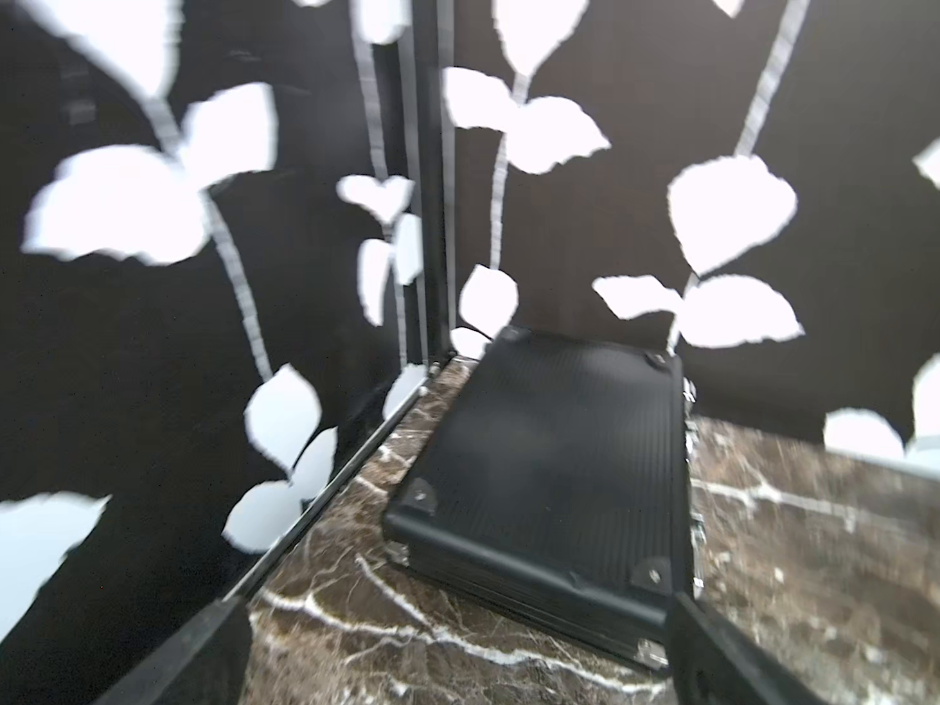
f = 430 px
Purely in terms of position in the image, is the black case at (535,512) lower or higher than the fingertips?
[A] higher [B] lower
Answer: [A]
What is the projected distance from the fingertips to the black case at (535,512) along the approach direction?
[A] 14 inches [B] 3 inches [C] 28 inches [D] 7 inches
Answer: [D]
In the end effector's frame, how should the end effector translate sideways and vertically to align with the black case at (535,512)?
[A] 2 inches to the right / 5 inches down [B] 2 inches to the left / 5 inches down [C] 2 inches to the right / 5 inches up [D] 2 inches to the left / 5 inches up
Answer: [A]
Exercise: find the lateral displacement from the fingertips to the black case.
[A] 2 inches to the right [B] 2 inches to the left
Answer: [A]
